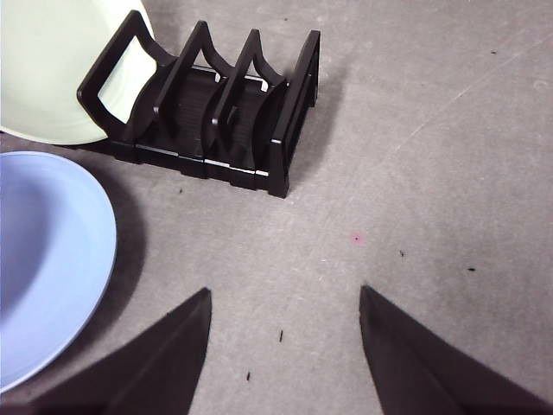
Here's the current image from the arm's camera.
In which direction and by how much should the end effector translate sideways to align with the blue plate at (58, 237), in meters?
0.184 m left.
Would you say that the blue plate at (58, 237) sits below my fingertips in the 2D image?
No.
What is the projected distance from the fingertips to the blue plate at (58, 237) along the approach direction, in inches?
7.3 in.
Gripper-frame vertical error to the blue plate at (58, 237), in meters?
0.067 m down.
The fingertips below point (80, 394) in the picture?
No.
